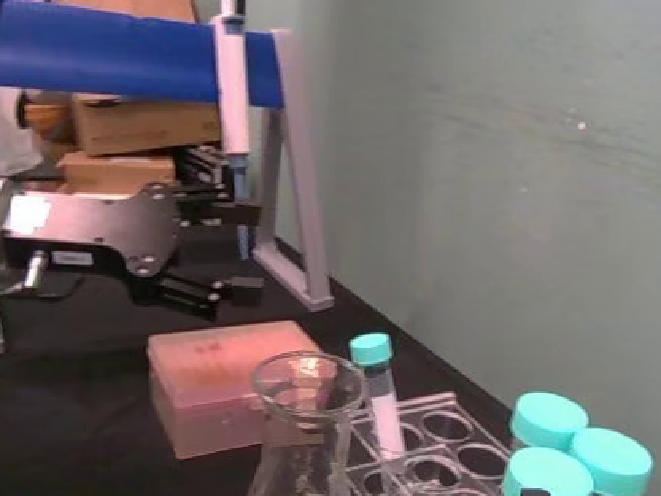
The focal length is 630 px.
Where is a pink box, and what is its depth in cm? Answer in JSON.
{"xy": [205, 403], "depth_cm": 40.7}
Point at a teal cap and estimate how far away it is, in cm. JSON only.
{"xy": [618, 463], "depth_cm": 26.3}
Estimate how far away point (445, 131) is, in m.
1.095
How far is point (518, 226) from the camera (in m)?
0.981
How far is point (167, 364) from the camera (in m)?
0.426
